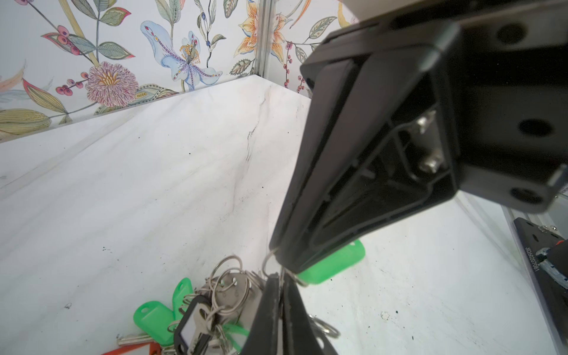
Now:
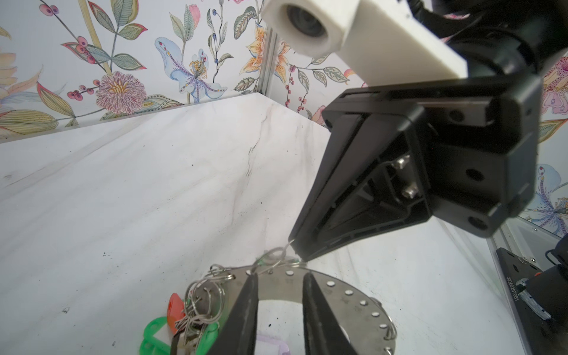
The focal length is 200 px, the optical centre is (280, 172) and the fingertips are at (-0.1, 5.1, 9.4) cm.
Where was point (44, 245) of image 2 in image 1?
[42, 243]
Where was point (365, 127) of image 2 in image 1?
[364, 77]
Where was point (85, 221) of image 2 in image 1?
[82, 216]
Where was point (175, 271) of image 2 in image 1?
[176, 261]
